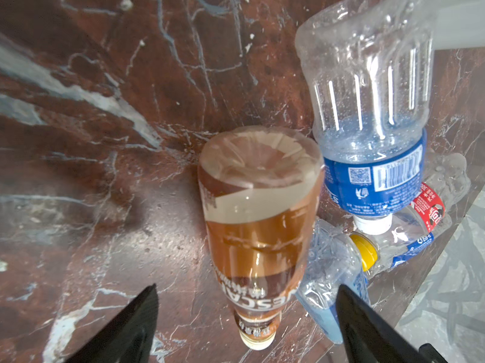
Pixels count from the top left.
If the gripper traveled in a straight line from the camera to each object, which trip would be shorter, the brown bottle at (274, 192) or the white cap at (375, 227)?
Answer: The brown bottle
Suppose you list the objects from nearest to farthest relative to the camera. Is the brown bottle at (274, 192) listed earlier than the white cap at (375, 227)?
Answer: Yes
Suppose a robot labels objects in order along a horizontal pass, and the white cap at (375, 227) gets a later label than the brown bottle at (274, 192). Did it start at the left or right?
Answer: Left
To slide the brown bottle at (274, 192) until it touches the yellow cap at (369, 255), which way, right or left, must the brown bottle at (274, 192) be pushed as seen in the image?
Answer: Right
